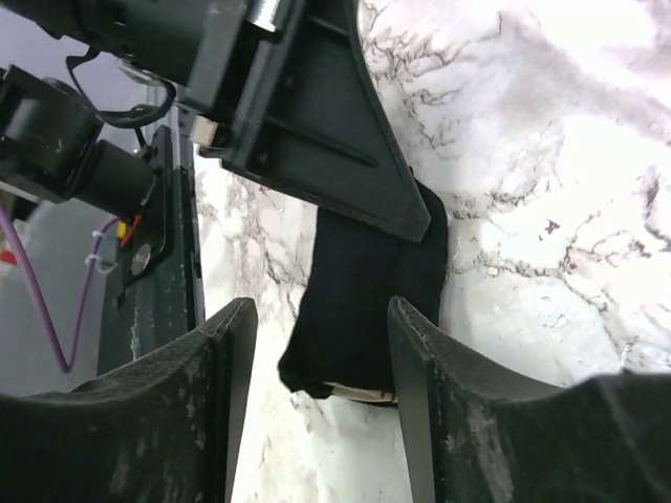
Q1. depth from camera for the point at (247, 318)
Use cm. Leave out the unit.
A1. 13.1

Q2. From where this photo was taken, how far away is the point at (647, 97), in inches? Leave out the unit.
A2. 6.1

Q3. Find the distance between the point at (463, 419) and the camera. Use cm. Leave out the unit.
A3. 5.9

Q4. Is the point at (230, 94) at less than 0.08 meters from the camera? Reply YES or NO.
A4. NO

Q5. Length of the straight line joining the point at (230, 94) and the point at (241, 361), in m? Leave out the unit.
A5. 0.094

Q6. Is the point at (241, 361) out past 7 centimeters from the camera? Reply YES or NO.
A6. YES

